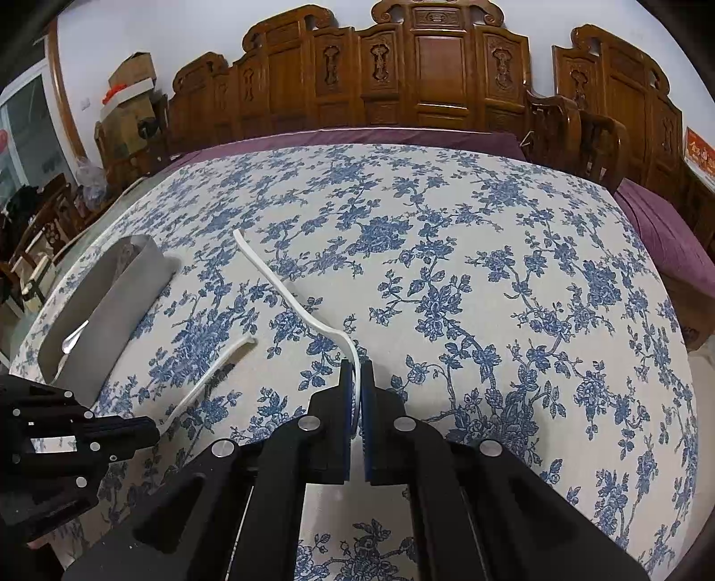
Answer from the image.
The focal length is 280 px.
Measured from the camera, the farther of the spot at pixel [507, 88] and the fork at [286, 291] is the spot at pixel [507, 88].
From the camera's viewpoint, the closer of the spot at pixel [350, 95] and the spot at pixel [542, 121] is the spot at pixel [542, 121].
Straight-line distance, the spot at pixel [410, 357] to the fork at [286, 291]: 11.5 cm.
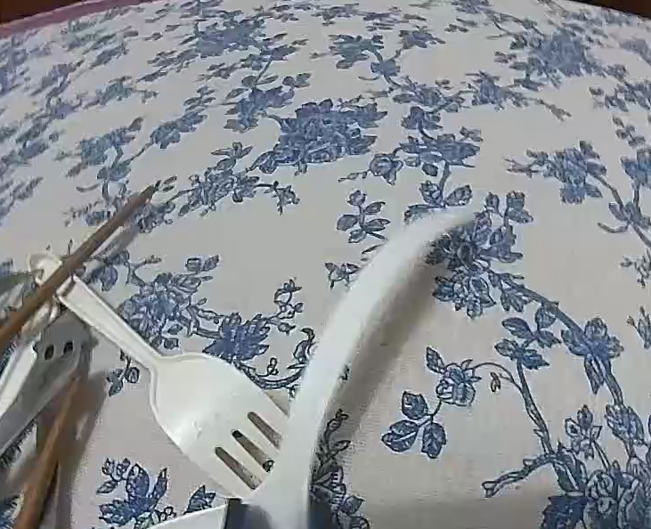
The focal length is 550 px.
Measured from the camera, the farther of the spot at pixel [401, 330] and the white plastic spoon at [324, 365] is the spot at pixel [401, 330].
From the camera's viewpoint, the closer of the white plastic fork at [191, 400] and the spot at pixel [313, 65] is the white plastic fork at [191, 400].
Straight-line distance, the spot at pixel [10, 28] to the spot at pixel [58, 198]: 117.3 cm.
